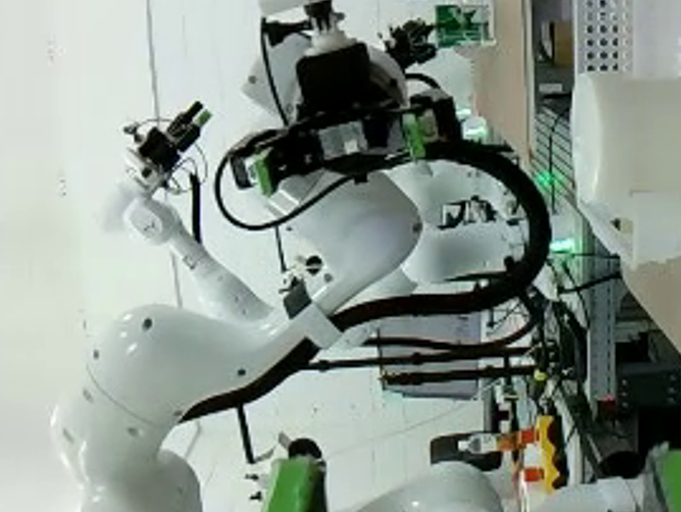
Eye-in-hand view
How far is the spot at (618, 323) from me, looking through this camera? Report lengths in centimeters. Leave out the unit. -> 189.0
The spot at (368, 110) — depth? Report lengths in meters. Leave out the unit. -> 0.612
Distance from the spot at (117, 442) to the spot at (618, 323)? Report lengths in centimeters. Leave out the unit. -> 134.2
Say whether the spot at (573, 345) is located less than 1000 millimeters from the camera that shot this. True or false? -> false
